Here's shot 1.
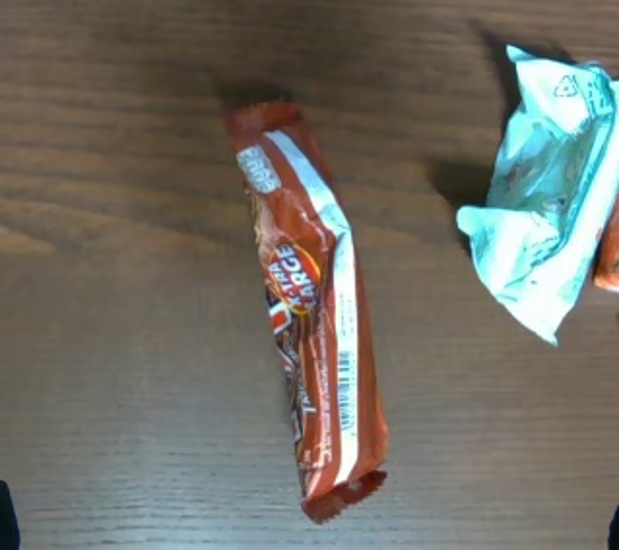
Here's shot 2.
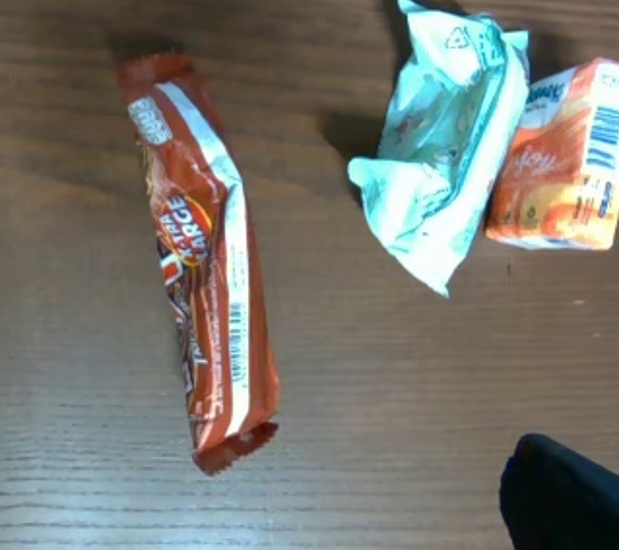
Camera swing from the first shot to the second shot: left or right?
right
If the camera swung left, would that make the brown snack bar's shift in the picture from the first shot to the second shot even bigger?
no
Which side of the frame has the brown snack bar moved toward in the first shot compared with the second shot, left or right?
right
